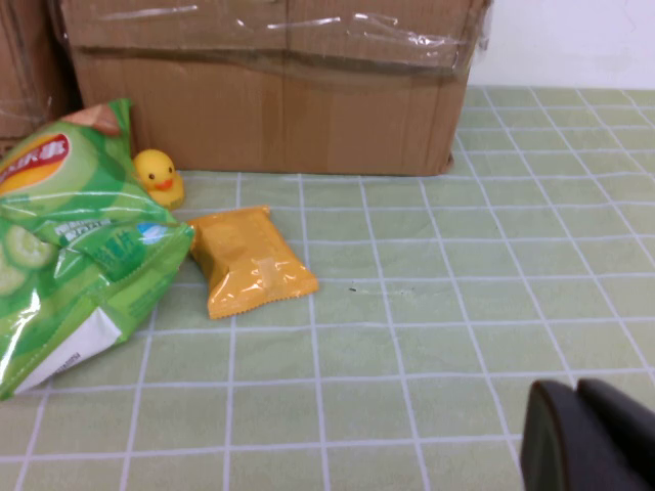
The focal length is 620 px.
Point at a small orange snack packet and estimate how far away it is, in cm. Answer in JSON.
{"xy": [251, 268], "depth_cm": 37.7}
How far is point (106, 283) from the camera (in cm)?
32.9
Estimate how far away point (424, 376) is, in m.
0.352
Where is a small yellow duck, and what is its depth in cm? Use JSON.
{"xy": [160, 178], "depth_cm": 43.2}
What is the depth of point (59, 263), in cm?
32.4
